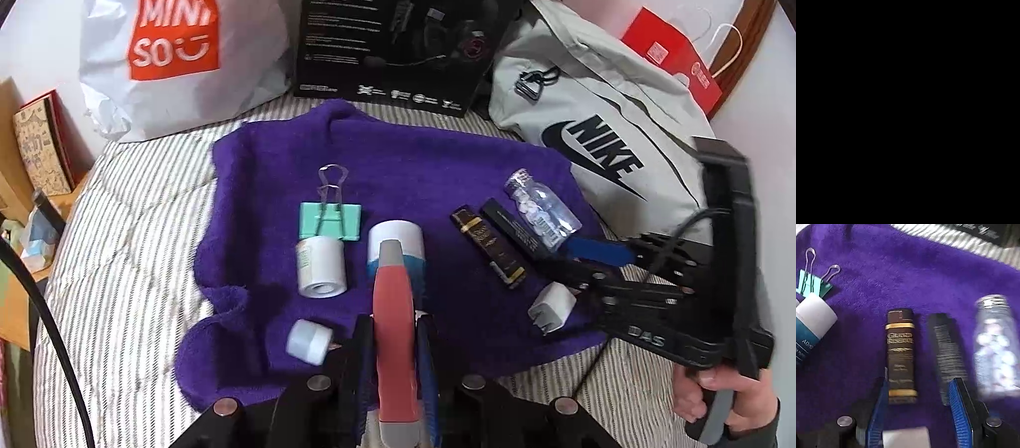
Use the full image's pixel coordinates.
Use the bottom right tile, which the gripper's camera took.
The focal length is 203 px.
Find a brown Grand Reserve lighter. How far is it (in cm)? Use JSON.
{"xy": [901, 354], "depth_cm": 15.4}
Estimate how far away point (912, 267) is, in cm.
20.6
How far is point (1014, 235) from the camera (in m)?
0.252
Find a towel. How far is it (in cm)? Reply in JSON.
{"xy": [915, 265], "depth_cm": 20.4}
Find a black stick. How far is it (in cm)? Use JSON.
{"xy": [946, 351], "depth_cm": 15.3}
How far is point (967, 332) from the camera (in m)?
0.172
